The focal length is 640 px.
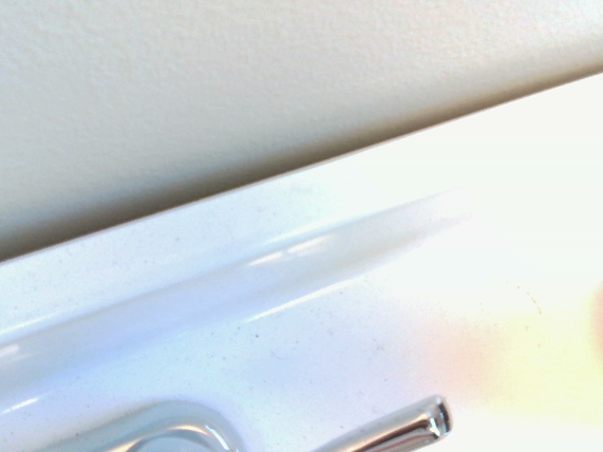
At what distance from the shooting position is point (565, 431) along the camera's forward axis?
475 mm

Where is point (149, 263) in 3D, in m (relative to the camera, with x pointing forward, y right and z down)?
(0.455, -0.107, 0.026)

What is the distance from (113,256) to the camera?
1.482 feet

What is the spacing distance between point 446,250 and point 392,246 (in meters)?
0.043

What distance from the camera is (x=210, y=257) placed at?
0.462m

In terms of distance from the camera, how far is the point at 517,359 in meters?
0.484

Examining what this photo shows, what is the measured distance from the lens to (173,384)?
1.437ft

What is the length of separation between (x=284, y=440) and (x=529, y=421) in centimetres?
18.2

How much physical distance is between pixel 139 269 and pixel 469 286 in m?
0.246

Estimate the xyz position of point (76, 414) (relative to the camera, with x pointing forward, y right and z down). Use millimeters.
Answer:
(424, -146, 123)

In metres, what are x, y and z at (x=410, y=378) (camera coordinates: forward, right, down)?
(0.465, 0.079, 0.111)

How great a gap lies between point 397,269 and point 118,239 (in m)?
0.205

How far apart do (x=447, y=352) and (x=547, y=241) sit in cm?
12.7

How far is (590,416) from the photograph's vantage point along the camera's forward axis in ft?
1.582

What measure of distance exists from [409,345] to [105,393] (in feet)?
0.705

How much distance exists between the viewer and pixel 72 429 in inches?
16.56

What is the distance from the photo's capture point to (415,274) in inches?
19.19

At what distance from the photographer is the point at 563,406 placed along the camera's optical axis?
1.576 ft
